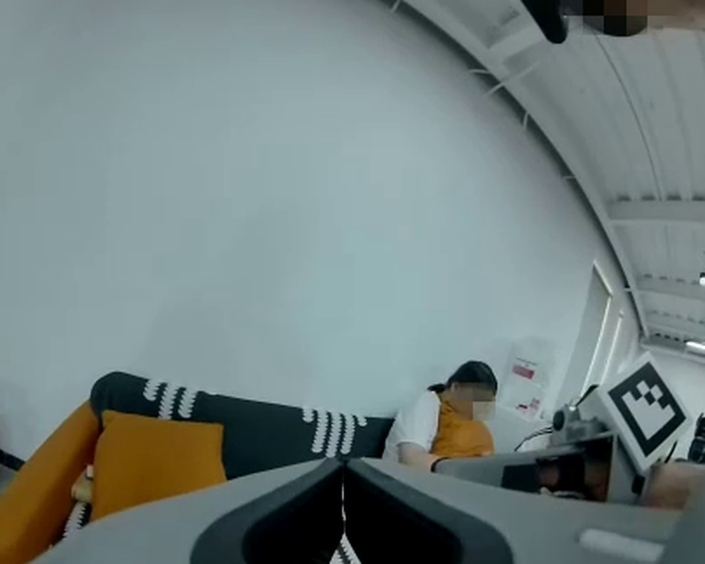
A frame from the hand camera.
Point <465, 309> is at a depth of 144 cm.
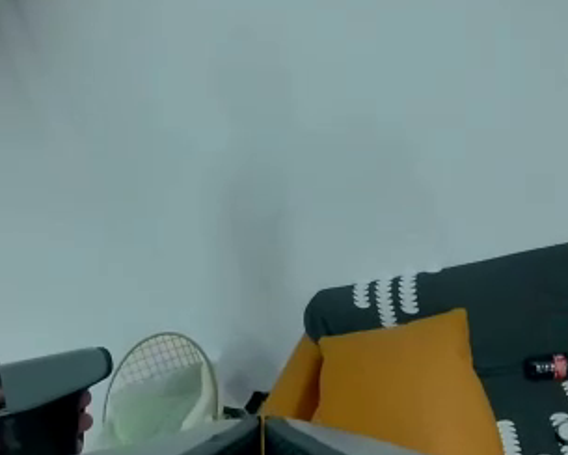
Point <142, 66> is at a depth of 85 cm.
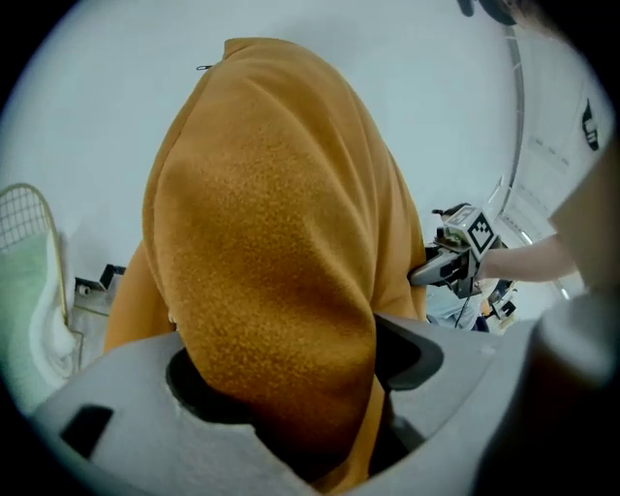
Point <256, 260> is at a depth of 6 cm.
